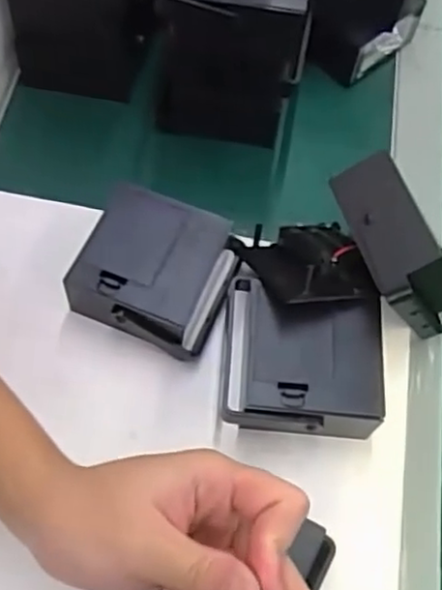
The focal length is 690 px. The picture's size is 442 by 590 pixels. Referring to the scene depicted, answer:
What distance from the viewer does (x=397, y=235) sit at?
0.399 metres

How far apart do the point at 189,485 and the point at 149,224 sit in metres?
0.207

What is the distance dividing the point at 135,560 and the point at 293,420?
15.6 cm

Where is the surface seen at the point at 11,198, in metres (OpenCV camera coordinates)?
(-0.150, -0.068, 0.490)

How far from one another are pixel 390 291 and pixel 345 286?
0.096 ft

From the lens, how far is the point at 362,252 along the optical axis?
1.328ft

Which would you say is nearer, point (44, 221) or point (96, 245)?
point (96, 245)

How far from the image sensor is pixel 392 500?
0.416 meters

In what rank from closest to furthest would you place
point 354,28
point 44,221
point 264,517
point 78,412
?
point 264,517, point 78,412, point 44,221, point 354,28

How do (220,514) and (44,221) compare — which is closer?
(220,514)

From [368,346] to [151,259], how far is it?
0.467 feet

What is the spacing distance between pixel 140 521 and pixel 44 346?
19.1 cm

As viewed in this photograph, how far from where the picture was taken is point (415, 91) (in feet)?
1.972

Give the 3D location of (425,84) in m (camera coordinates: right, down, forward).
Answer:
(0.174, -0.179, 0.598)

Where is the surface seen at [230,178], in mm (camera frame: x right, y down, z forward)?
(7, -93, 554)

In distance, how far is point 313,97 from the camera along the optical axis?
56.3cm

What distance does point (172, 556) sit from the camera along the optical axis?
0.836 ft

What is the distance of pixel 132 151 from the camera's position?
1.834ft

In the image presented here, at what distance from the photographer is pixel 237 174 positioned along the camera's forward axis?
55.0 centimetres

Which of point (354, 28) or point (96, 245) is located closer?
point (96, 245)

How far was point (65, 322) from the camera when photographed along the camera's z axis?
44.4cm

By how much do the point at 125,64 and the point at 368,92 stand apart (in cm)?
19.9

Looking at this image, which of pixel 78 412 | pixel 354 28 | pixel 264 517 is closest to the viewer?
pixel 264 517
